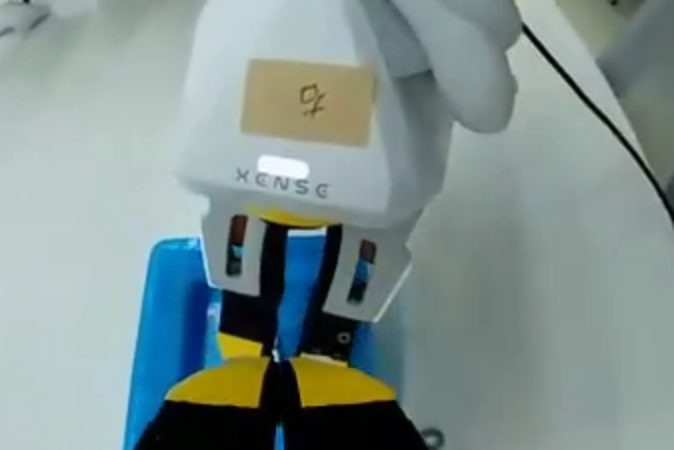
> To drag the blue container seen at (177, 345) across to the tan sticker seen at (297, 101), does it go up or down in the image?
up
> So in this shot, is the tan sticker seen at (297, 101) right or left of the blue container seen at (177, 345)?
right
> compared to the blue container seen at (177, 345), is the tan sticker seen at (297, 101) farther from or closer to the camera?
closer
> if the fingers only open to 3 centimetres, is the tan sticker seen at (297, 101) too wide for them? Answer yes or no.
no
